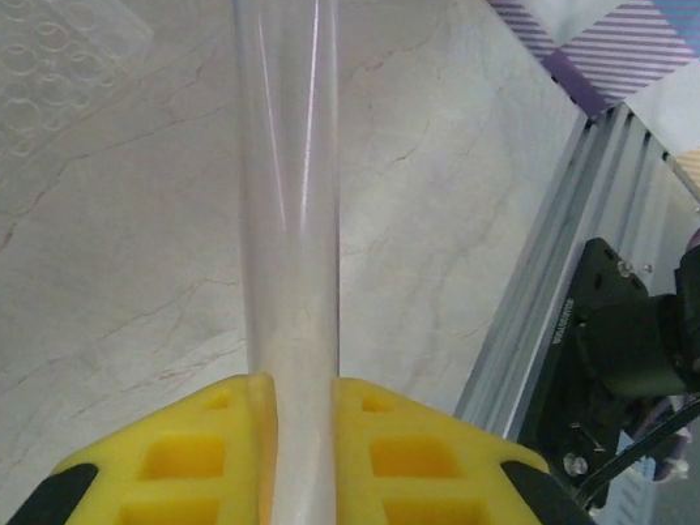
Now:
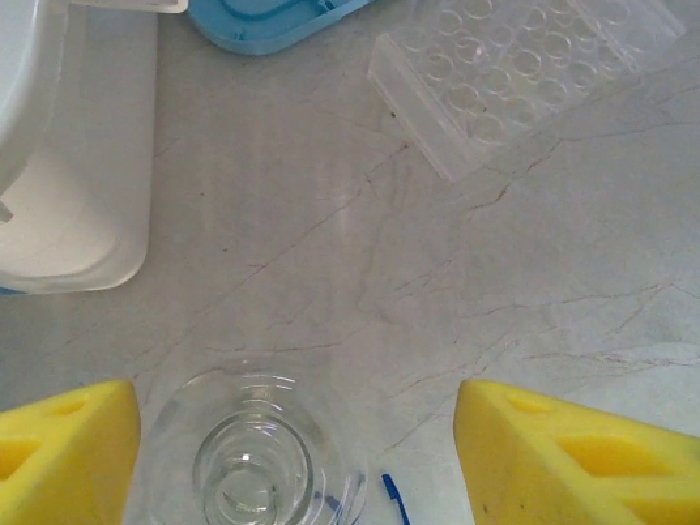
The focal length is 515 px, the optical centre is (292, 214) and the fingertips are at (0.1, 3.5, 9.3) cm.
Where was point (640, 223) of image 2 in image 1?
[165, 229]
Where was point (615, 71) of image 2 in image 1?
[110, 76]
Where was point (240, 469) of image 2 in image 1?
out of view
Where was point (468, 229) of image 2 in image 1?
out of view
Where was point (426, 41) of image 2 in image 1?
out of view
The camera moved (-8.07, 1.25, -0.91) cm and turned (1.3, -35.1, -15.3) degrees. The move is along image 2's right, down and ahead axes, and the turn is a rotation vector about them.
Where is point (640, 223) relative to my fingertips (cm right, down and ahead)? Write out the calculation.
Match in image 1: (165, 229)
Lens distortion: small
Without the rotation = (165, 229) rotated by (-1.3, 35.1, 15.3) degrees = (487, 251)
Shift in x = 487 - 640 = -153 px
Pixels from centre = 487 - 292 = 195 px
Depth = (focal length * move right - pixels from centre * move ahead) / shift = (515 * (-8.07) - 195 * (-0.91)) / (-153) = (-4156.05 - (-177.45)) / (-153) = -3978.6 / (-153) = 26.0 cm
Right of the camera ~ 17.8 cm
Down from the camera ~ 0.5 cm
Offset = (right, down, depth) - fingertips = (17.8, 0.5, 26.0) - (0.1, 3.5, 9.3) = (17.7, -3.0, 16.7) cm
If I closed now, would that point be between the fingertips? no
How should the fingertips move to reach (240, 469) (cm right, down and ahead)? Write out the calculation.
Match in image 1: out of view, so can't triangulate
Depth by eye ~ 17.2 cm
Right of the camera = (x - centre x) * depth / focal length = (240 - 292) * 17.2 / 515 = -1.7 cm
Down from the camera = (y - centre y) * depth / focal length = (469 - 214) * 17.2 / 515 = 8.5 cm
Offset = (right, down, depth) - fingertips = (-1.7, 8.5, 17.2) - (0.1, 3.5, 9.3) = (-1.8, 5.0, 7.9) cm
If I closed now, would that point be between the fingertips? no
